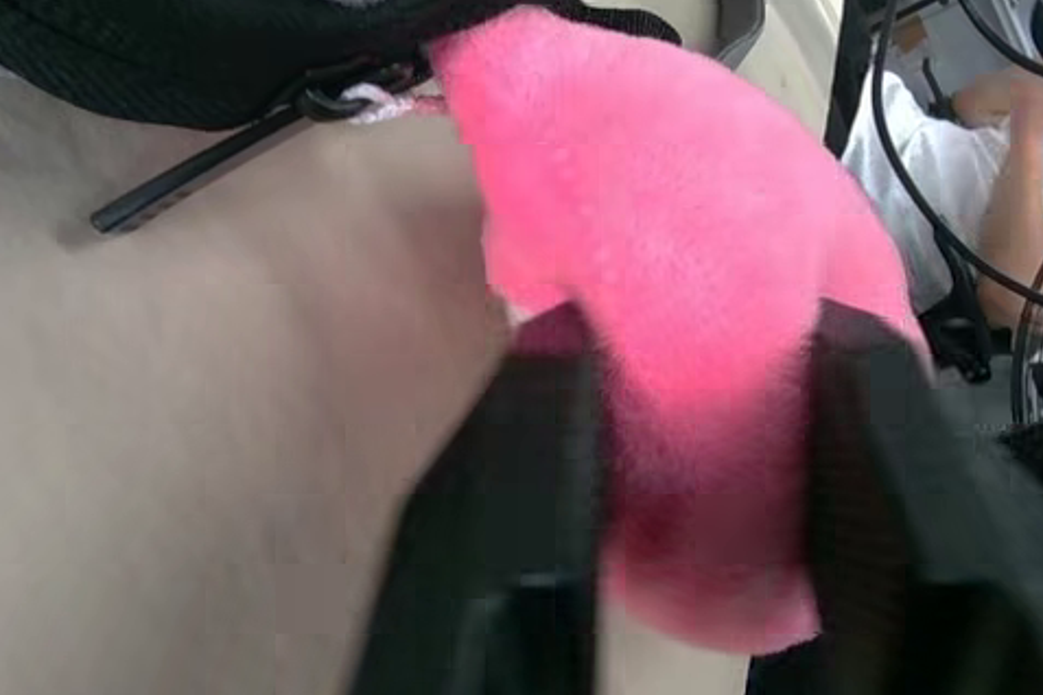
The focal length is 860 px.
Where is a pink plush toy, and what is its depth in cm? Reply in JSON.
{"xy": [657, 195], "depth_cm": 8.5}
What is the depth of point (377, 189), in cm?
13.5
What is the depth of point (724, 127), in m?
0.094
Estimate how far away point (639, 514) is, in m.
0.079
